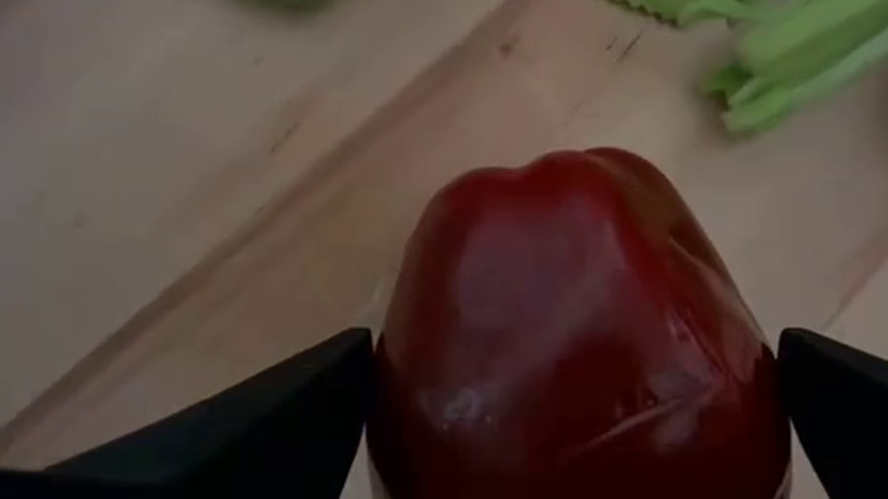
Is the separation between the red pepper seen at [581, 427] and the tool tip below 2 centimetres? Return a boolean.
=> false
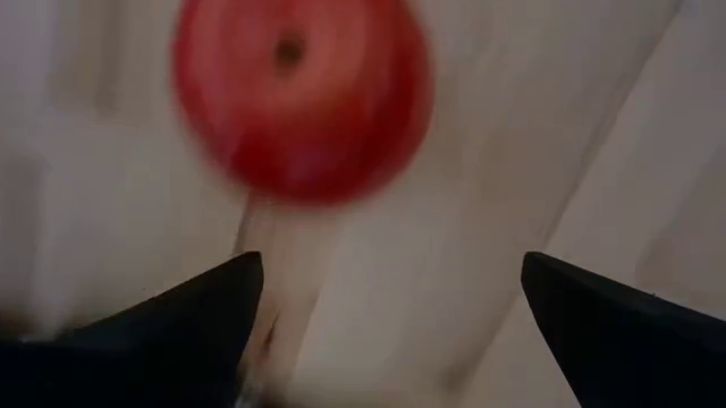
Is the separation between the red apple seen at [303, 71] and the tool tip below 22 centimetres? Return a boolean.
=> true
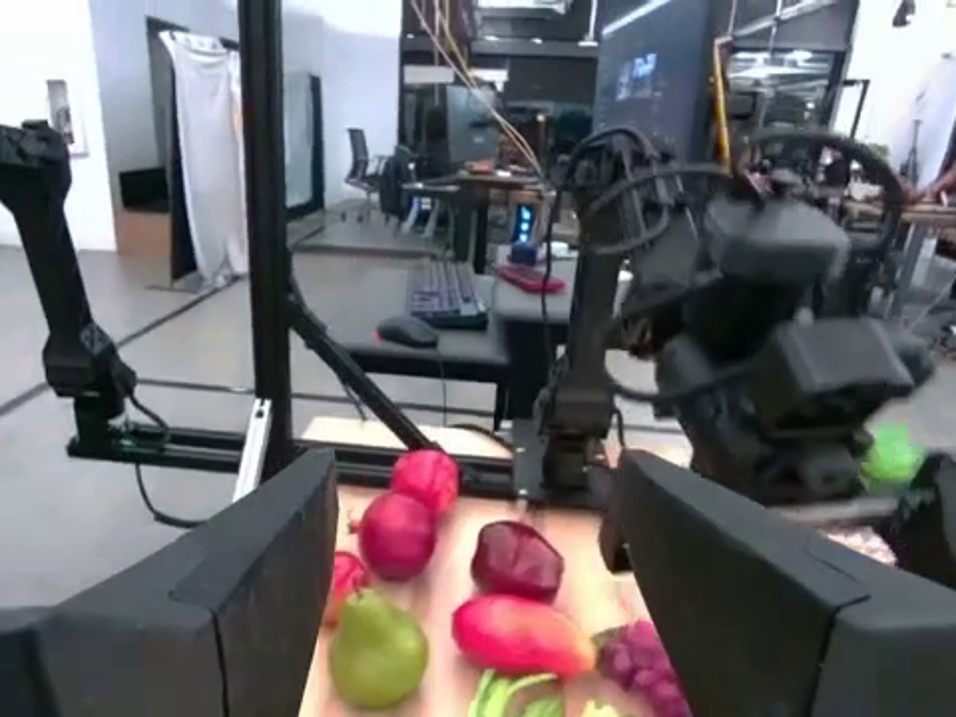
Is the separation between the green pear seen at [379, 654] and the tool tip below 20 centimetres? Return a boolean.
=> false
